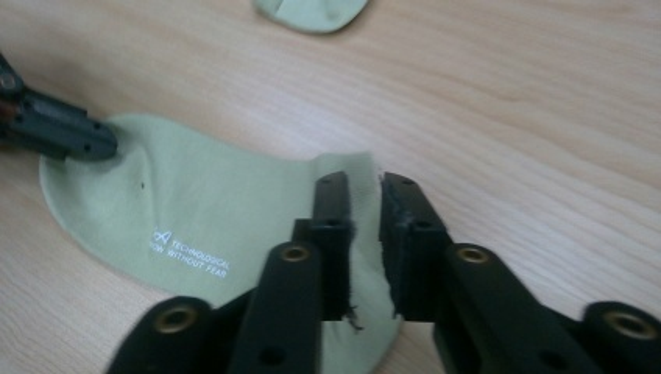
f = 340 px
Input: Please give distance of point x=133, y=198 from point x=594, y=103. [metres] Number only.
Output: 0.245
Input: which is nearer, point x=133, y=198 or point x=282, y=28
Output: point x=133, y=198
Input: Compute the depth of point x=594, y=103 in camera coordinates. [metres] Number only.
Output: 0.179
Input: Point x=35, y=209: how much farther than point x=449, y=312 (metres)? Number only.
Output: 0.103
